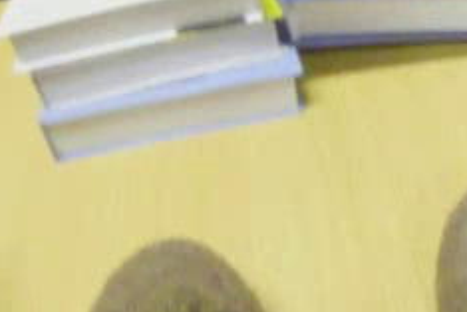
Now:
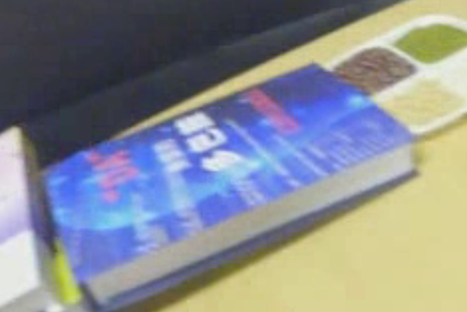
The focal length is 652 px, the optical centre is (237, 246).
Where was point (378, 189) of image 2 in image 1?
out of view
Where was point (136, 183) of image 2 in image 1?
out of view
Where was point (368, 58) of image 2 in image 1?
out of view
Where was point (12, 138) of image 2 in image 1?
out of view
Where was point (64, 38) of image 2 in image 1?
out of view
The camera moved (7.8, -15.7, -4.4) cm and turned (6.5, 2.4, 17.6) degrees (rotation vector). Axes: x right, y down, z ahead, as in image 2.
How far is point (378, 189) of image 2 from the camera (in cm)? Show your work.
In image 1: out of view, so can't triangulate
Estimated depth ≈ 50.7 cm
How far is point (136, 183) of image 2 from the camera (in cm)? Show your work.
In image 1: out of view, so can't triangulate
Estimated depth ≈ 52.6 cm
